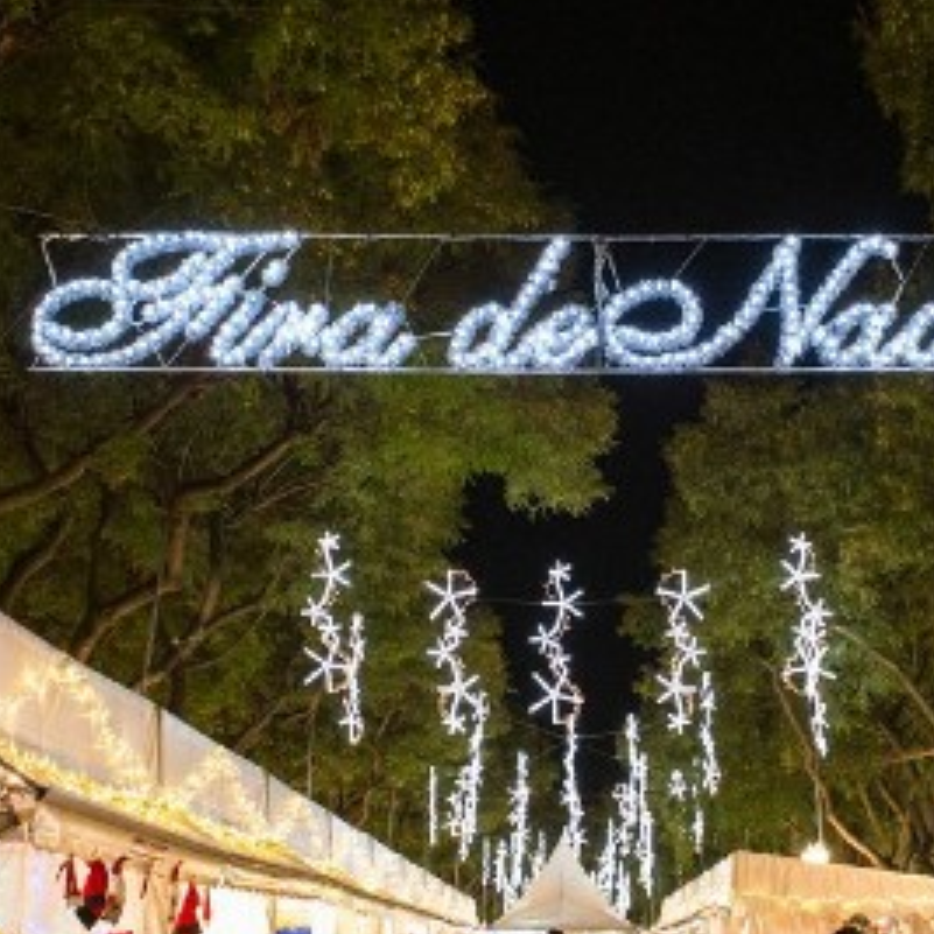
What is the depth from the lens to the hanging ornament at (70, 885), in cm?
1262.5
